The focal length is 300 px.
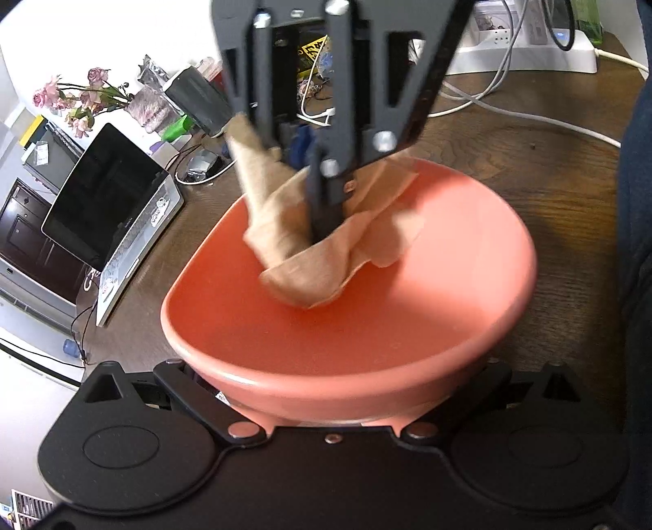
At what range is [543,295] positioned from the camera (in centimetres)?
14.2

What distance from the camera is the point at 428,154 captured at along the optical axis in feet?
0.793

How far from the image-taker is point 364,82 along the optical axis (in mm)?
93

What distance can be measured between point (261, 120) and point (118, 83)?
3.358ft

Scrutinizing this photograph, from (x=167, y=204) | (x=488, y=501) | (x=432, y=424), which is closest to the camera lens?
(x=488, y=501)

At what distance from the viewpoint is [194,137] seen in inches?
29.20

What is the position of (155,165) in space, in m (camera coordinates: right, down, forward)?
(-0.422, -0.248, 0.608)

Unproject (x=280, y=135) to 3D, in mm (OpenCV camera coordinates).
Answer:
(-23, -60, 126)

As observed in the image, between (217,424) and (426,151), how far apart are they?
25.6cm

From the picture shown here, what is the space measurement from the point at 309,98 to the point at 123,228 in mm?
542

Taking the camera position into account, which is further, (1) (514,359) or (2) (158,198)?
(2) (158,198)

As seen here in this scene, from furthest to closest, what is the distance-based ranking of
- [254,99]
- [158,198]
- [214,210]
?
1. [158,198]
2. [214,210]
3. [254,99]

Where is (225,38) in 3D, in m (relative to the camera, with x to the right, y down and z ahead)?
(-0.050, -0.110, 0.107)

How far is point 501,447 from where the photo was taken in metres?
0.048

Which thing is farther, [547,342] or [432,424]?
[547,342]

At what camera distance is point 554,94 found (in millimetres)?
193

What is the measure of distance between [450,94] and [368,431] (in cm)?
32.4

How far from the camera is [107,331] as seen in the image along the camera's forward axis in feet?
1.538

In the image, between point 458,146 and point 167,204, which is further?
point 167,204

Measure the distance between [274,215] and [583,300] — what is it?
172 mm

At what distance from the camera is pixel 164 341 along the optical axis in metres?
0.326

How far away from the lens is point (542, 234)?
0.157 metres

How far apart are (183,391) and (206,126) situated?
646mm
